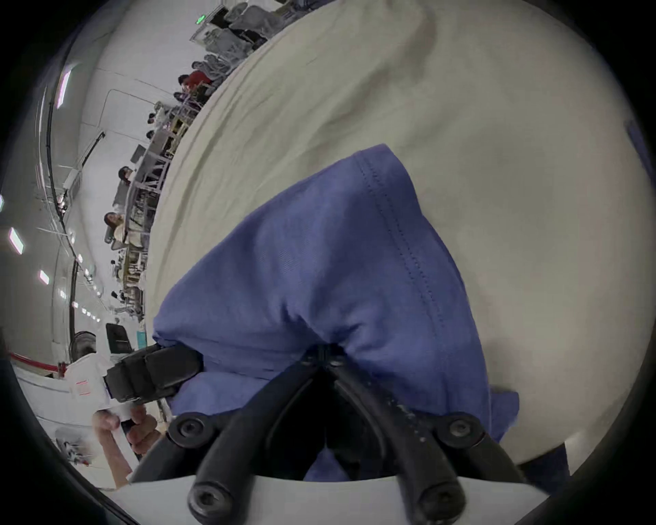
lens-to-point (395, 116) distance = 10.3cm
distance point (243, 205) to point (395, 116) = 16.3cm
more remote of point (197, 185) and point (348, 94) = point (197, 185)
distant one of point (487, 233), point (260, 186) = point (260, 186)
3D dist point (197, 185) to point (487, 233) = 43.1cm
